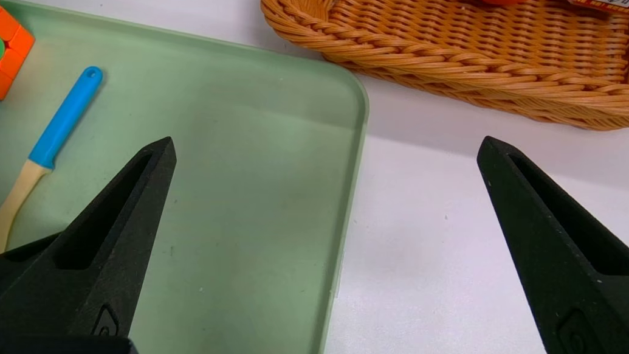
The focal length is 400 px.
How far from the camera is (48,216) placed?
0.842 ft

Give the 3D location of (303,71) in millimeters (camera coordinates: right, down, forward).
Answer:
(-9, -79, 292)

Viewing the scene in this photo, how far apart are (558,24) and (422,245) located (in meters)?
0.199

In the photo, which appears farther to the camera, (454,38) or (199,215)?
(454,38)

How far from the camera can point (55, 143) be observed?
0.838 ft

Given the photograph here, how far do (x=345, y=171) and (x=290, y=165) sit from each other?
39 millimetres

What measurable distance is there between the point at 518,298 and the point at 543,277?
0.208 meters

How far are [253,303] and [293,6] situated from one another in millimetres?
180

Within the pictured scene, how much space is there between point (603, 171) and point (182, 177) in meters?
0.299

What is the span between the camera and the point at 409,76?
281mm

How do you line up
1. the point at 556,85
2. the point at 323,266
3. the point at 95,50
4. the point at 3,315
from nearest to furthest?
the point at 3,315 → the point at 556,85 → the point at 323,266 → the point at 95,50

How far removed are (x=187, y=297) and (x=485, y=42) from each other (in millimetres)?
279

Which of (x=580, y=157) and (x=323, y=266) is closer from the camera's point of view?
(x=323, y=266)

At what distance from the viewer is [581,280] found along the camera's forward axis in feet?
0.238

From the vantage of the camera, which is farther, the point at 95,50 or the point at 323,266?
the point at 95,50

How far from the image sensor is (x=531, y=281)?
0.089 metres

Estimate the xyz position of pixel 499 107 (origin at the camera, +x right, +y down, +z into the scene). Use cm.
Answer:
(13.3, -5.0, 29.2)

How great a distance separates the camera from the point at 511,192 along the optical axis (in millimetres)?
98

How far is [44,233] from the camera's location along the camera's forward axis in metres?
0.254

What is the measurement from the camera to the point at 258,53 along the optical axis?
0.949ft

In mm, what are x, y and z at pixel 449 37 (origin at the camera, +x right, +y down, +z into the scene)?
(100, -105, 298)

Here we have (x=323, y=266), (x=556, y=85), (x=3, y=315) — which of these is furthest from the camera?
(x=323, y=266)

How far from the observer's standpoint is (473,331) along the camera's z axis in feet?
0.846
